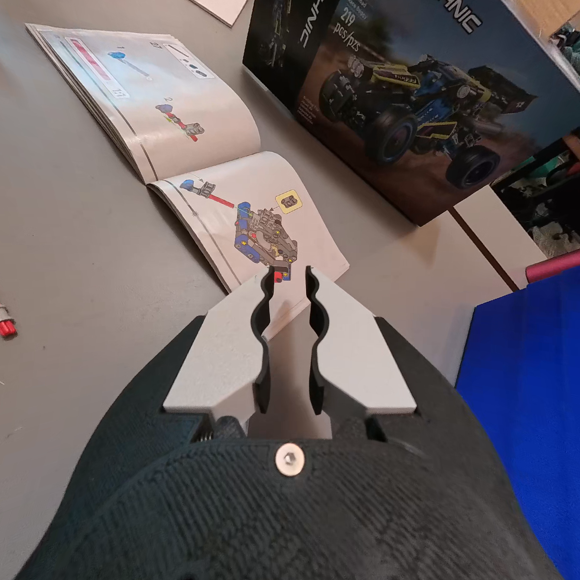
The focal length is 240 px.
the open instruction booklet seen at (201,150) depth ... 0.18 m.
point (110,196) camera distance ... 0.15 m.
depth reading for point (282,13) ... 0.20 m.
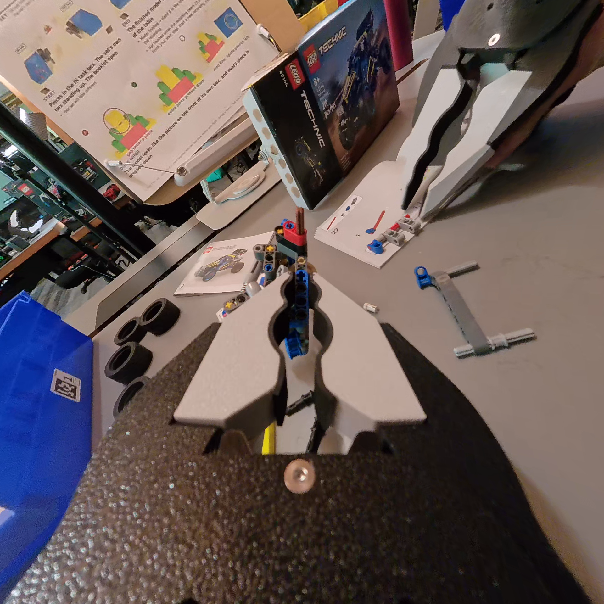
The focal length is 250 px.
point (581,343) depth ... 0.13 m.
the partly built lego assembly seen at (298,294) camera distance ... 0.13 m.
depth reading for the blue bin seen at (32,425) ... 0.21 m.
